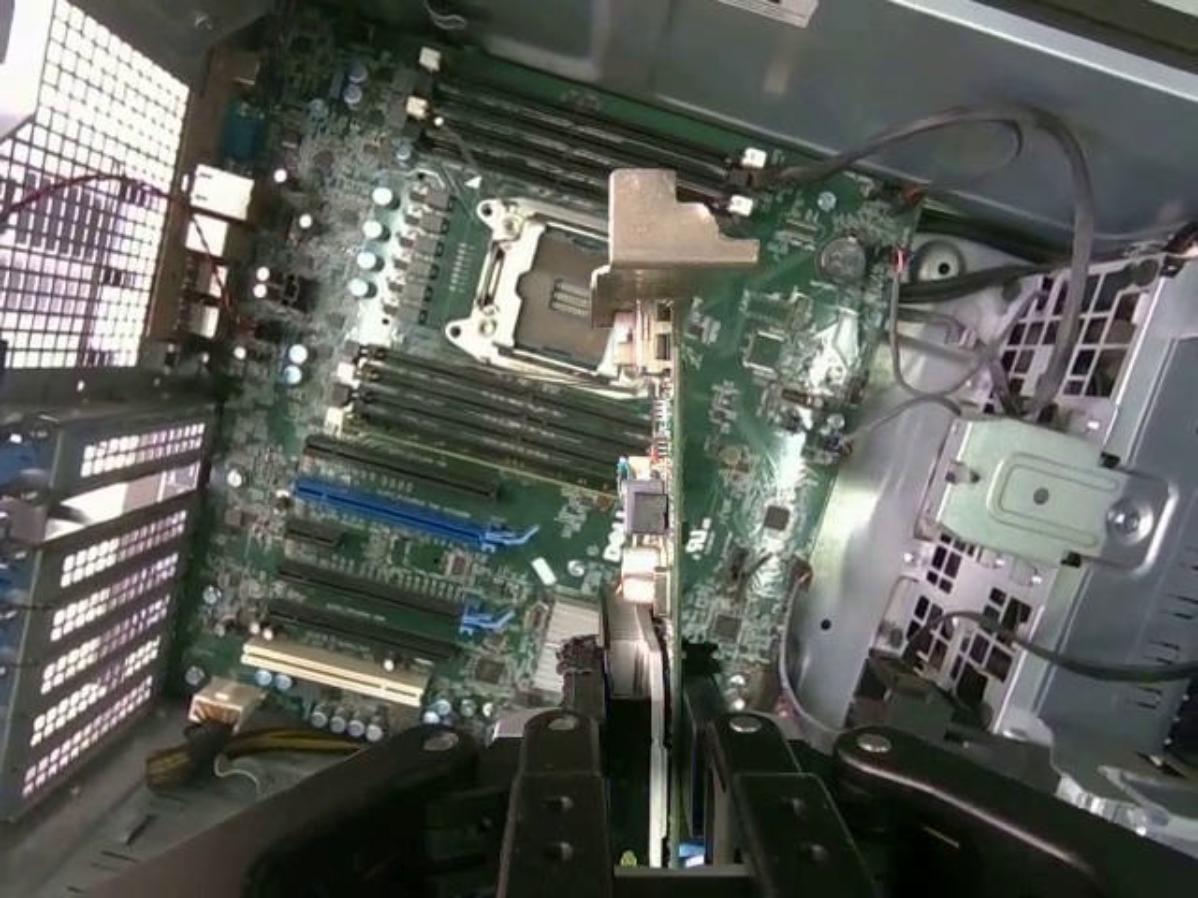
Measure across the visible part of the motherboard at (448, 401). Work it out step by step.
True size ≈ 29.0 cm
Edge pixels: (214, 340), (826, 501)
Size in pixels = sqrt((826 - 214)^2 + (501 - 340)^2) = 633 px
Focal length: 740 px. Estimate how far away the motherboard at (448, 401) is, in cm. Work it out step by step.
Depth = focal length * true size / size in pixels = 740 * 29.0 / 633 = 33.9 cm
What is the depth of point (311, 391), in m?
0.336
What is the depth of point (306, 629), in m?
0.350
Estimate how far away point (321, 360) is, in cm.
33.4
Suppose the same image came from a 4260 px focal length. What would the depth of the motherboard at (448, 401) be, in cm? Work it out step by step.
Depth = focal length * true size / size in pixels = 4260 * 29.0 / 633 = 195.2 cm
